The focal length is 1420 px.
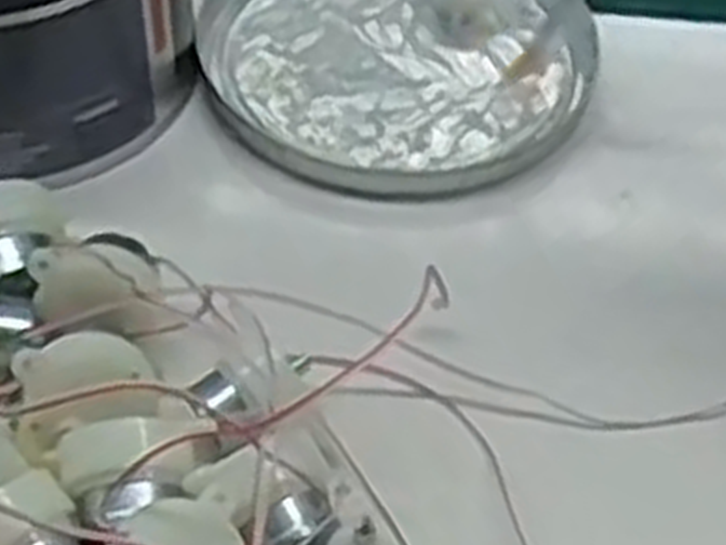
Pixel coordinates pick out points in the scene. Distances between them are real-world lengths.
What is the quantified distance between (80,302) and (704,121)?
0.698ft

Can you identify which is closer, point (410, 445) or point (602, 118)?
point (410, 445)

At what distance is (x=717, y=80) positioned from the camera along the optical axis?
47.3 cm

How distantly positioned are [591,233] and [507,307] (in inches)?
1.60

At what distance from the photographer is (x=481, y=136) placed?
0.46 metres

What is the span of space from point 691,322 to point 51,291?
177 mm

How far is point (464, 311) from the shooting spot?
1.322 ft

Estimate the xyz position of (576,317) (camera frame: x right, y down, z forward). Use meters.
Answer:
(0.061, 0.013, 0.404)

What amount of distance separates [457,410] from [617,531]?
55mm

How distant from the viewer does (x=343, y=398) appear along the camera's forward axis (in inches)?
15.06

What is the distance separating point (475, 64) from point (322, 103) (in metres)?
0.06

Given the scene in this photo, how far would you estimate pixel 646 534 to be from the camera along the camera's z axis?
1.154ft

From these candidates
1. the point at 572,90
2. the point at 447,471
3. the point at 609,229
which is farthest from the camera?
the point at 572,90

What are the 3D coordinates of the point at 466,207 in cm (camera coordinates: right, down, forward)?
(3.1, -2.0, 42.9)

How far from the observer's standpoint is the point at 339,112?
1.517ft

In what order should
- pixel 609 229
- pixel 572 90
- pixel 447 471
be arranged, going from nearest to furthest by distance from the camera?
pixel 447 471
pixel 609 229
pixel 572 90

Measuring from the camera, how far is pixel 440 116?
46.2 centimetres

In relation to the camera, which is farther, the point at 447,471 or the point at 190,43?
the point at 190,43

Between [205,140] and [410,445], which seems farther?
[205,140]

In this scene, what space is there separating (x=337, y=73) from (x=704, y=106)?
12.2cm

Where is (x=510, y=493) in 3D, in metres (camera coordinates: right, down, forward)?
(0.038, 0.057, 0.359)

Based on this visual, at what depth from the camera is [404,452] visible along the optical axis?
37.1 centimetres

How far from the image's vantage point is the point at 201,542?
0.32 m
